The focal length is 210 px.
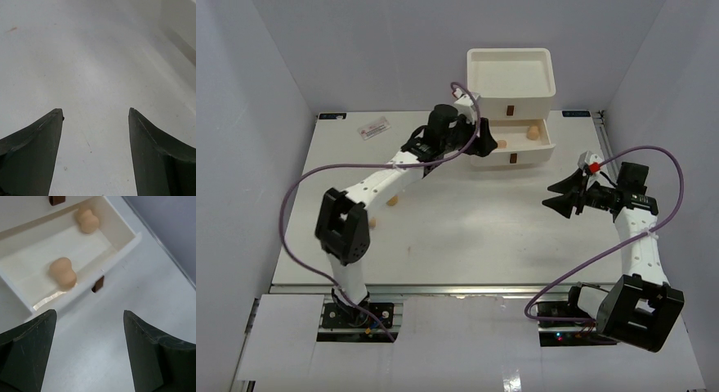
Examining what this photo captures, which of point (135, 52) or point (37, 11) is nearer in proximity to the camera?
point (135, 52)

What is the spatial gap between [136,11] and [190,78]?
20.8cm

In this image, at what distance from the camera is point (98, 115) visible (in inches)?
14.57

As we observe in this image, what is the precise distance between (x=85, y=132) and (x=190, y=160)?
0.305 m

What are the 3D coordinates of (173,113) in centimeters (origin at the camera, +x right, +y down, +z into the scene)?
(13.0, 2.6, 35.4)

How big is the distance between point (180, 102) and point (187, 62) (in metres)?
0.089

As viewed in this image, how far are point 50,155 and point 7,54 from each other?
408 mm

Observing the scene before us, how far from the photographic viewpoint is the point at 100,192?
1.028ft

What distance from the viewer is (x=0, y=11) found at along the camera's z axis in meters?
0.537

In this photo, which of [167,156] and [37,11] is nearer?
[167,156]

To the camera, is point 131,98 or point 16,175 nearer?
point 16,175

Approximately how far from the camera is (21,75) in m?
0.432

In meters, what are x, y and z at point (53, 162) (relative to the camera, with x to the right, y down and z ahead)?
(-0.028, 0.041, 0.132)

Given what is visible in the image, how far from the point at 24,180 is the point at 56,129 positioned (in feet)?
0.180

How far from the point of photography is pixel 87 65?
42.3 cm

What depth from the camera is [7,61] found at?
455 millimetres

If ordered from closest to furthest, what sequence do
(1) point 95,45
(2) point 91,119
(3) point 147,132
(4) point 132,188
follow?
(3) point 147,132 → (4) point 132,188 → (2) point 91,119 → (1) point 95,45

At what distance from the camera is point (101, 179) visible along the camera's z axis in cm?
32.2

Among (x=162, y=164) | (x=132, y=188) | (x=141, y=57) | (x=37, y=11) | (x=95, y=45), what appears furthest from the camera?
(x=37, y=11)

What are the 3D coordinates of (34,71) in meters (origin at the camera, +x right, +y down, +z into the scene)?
(-0.133, -0.055, 0.433)

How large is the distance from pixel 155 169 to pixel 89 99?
31.2 centimetres

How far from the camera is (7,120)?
0.389 m

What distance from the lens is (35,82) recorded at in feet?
1.378
